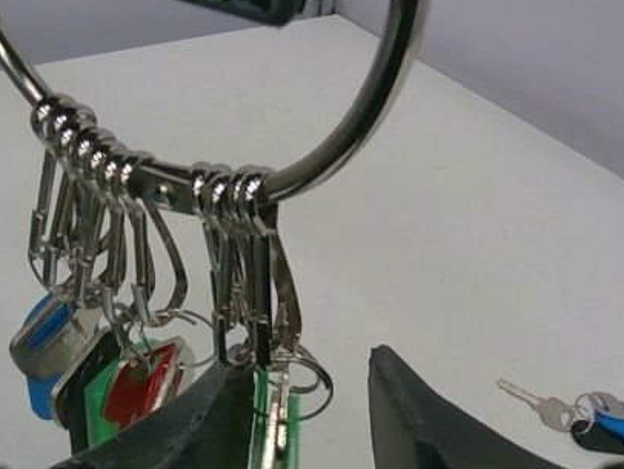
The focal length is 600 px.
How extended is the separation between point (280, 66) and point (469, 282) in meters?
0.380

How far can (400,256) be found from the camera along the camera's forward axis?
19.04 inches

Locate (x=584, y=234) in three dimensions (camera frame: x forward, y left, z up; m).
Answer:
(0.546, -0.250, 0.000)

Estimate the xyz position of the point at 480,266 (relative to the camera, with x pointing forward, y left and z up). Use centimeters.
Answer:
(48.8, -13.8, -2.7)

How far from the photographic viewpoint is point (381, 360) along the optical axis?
0.132m

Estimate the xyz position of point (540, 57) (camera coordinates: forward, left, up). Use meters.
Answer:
(0.699, -0.261, 0.201)

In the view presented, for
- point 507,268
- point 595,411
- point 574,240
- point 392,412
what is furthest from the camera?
point 574,240

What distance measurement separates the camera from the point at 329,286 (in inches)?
17.47

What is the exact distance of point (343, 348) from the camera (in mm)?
398

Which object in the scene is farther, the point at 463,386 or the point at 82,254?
the point at 463,386

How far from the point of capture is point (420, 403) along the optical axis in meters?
0.102

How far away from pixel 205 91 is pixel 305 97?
10.8cm

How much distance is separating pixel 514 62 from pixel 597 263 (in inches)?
12.27

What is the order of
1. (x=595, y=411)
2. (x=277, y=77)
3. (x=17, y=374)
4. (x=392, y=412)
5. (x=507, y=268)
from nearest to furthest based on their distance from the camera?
(x=392, y=412)
(x=17, y=374)
(x=595, y=411)
(x=507, y=268)
(x=277, y=77)

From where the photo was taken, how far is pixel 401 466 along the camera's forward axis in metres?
0.094

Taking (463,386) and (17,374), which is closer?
(17,374)

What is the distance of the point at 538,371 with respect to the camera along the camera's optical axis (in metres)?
0.407

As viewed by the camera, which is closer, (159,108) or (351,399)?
(351,399)

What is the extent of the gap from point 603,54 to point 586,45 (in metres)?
0.021

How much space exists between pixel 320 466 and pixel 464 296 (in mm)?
191

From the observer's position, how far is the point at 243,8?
0.233ft

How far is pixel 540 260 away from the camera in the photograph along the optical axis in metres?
0.505
